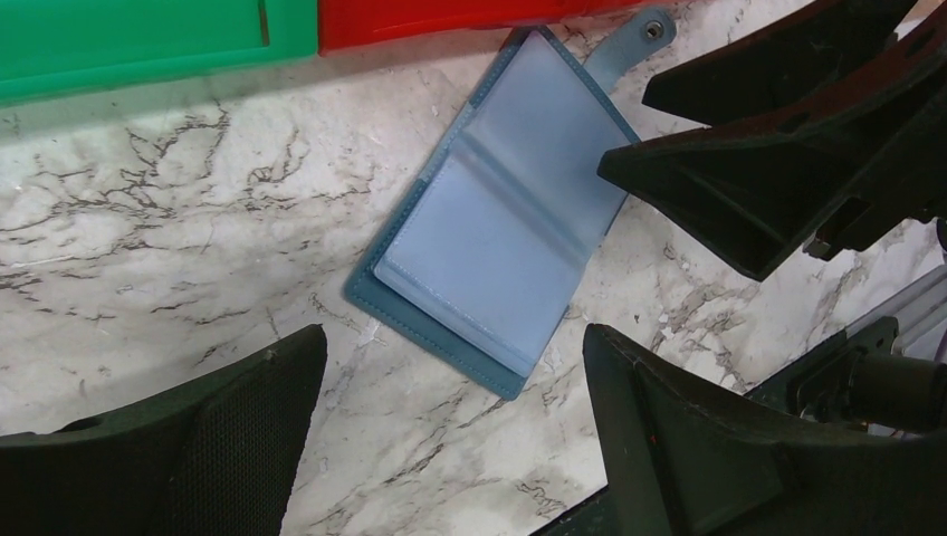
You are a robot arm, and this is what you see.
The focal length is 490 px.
- From the fingertips, how far forward (along the gripper axis) is the blue card holder at pixel 465,278? No need to be exact.
- 5 cm
- For this frame, decide whether the end effector is aligned with the blue card holder at pixel 465,278 to within 2 cm. True or false?
- false
